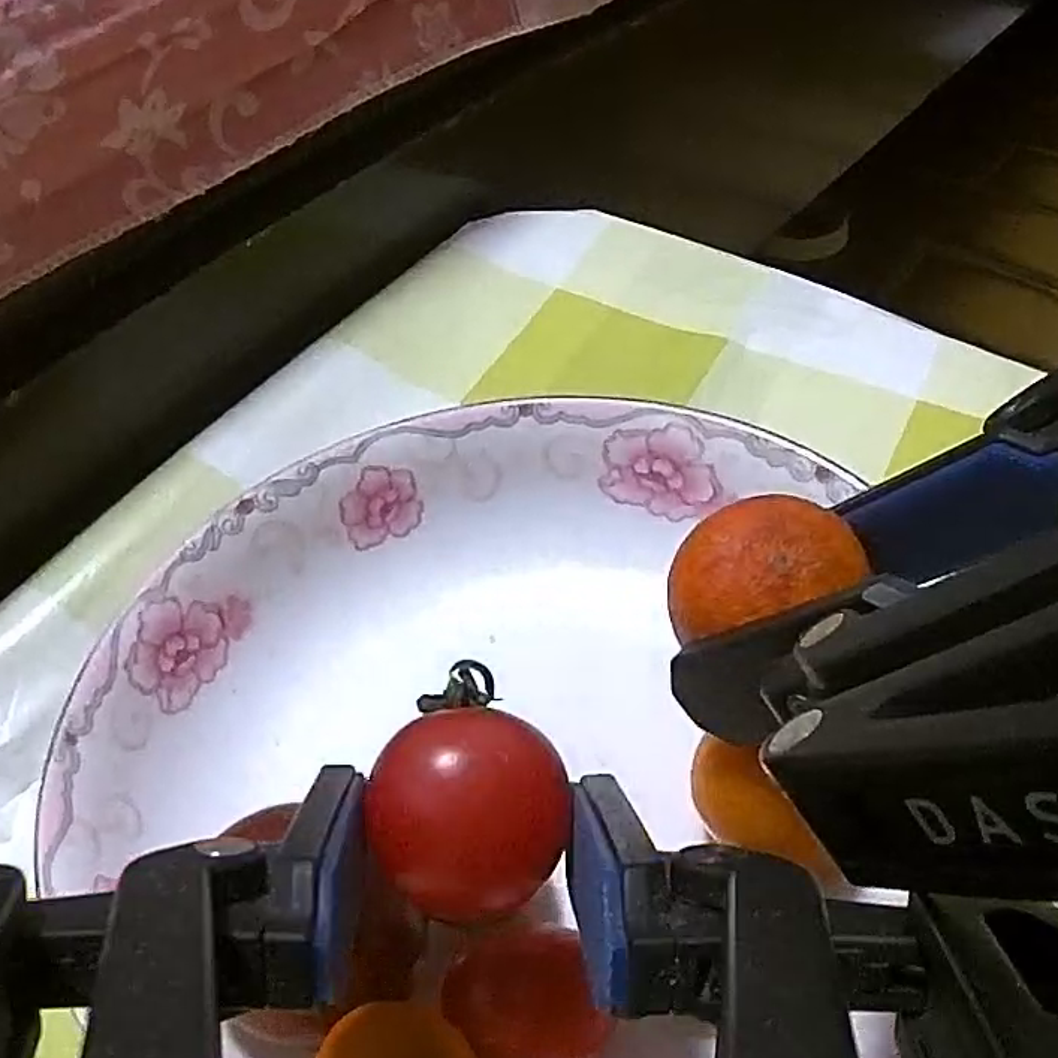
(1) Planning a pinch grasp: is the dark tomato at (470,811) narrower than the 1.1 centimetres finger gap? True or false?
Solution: False
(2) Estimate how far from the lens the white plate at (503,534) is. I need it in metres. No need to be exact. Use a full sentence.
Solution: The white plate at (503,534) lies at roughly 0.25 metres from the camera.
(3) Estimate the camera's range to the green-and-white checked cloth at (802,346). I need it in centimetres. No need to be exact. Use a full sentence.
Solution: The estimated depth of the green-and-white checked cloth at (802,346) from the camera is 30 centimetres.
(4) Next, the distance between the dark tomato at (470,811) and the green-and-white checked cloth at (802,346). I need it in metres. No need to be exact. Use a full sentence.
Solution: A straight line from the dark tomato at (470,811) to the green-and-white checked cloth at (802,346) would be 0.21 metres long.
